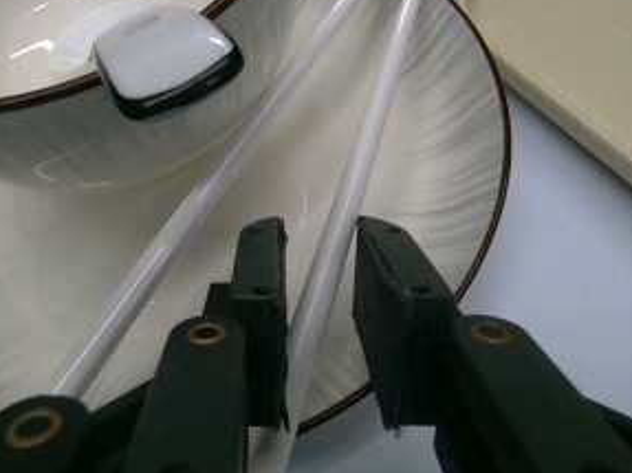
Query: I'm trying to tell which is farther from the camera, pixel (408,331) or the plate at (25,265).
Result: the plate at (25,265)
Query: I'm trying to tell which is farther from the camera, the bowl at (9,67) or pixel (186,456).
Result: the bowl at (9,67)
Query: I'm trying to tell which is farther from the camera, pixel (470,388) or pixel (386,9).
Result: pixel (386,9)
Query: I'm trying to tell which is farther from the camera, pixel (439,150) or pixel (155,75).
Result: pixel (439,150)
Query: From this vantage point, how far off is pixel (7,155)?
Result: 90 millimeters
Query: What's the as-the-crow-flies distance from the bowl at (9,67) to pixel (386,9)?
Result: 118 millimeters
